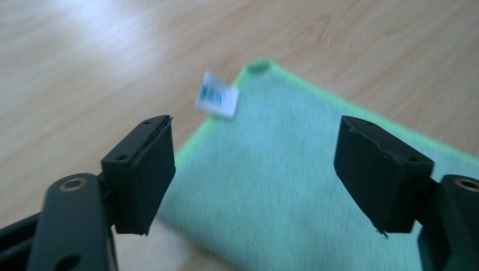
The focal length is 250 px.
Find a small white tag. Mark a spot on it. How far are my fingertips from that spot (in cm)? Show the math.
Where the fingertips would meet: at (261, 139), depth ≈ 11.2 cm
Small white tag: at (218, 94), depth ≈ 17.8 cm
Ahead = object depth - fingertip depth = 17.8 - 11.2 = 6.6 cm
Right of the fingertips ≈ -2.5 cm
Down from the fingertips ≈ -3.2 cm
Total distance = √(ahead² + right² + down²) = √(6.6² + (-2.5)² + (-3.2)²) = 7.7 cm
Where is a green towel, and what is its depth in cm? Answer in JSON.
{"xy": [258, 201], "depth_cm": 14.1}
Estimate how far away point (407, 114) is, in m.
0.174
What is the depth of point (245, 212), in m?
0.137
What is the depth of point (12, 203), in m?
0.136
